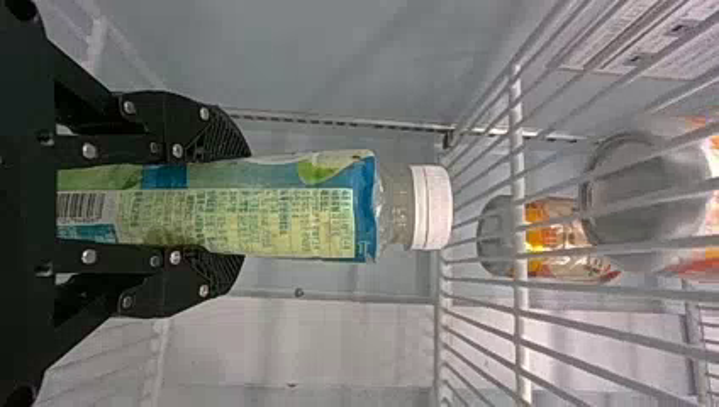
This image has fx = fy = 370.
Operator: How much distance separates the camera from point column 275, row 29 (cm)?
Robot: 25.4 centimetres.
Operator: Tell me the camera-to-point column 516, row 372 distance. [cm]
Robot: 22.2 centimetres.
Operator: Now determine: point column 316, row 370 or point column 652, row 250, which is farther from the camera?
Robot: Point column 316, row 370.
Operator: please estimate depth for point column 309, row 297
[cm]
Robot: 39.4 centimetres.
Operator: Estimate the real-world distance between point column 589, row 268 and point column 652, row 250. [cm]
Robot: 14.3 centimetres.
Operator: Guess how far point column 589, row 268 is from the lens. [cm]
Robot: 26.1 centimetres.
